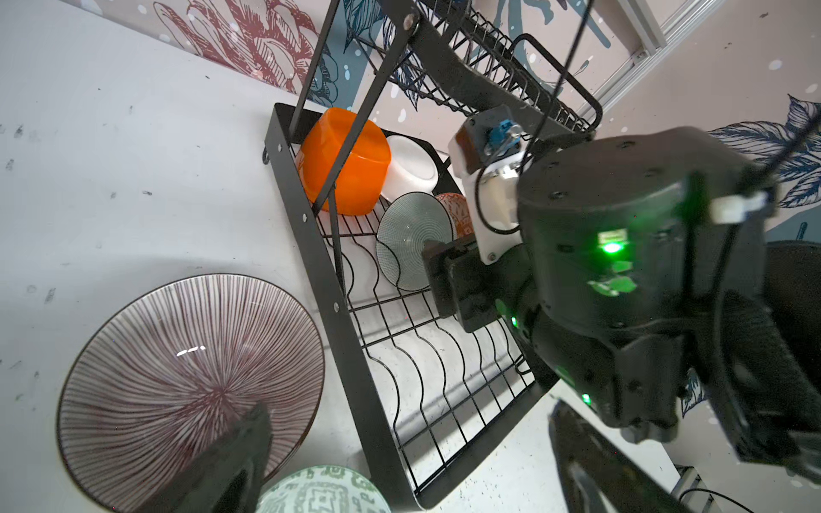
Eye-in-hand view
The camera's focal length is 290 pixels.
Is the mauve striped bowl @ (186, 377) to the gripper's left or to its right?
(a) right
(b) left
b
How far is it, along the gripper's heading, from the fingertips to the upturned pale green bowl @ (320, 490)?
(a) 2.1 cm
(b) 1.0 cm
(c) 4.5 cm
c
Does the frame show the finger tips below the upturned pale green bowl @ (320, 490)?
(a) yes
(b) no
b
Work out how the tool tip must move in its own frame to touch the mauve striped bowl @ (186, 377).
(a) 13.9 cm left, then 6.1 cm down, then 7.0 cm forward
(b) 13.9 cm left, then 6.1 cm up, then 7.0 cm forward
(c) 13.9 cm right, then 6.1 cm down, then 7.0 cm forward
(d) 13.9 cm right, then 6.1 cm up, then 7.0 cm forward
a
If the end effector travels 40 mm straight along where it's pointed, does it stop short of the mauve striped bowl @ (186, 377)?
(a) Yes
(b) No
a
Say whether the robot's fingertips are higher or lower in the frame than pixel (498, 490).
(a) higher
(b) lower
a
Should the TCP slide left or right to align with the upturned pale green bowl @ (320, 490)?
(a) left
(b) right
a
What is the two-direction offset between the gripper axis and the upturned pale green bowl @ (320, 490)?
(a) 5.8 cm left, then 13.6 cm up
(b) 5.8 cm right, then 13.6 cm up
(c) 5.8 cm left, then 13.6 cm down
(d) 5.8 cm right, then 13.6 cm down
c
